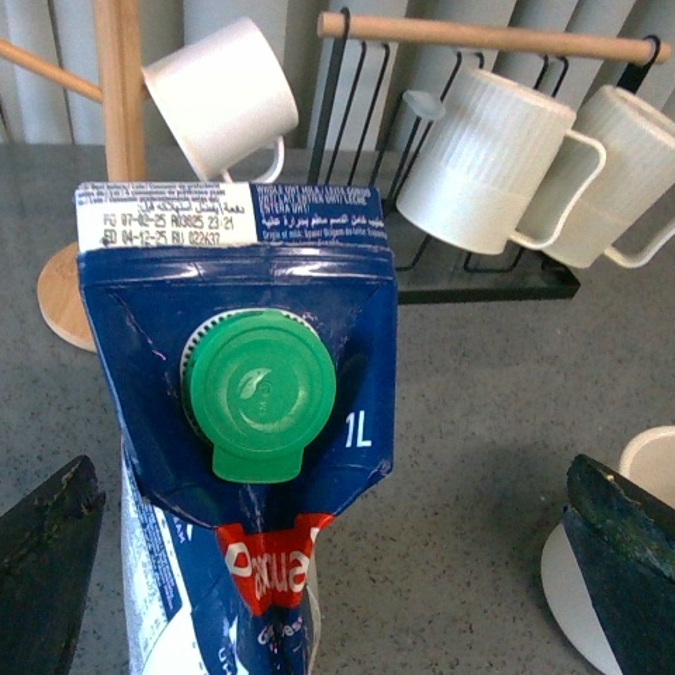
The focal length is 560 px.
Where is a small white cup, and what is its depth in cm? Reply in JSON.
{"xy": [221, 92], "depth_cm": 29.1}
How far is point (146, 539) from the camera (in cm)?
17.2
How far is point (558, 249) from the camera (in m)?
0.39
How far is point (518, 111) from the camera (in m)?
0.32
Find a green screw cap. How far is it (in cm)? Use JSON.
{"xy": [259, 383], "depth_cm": 10.8}
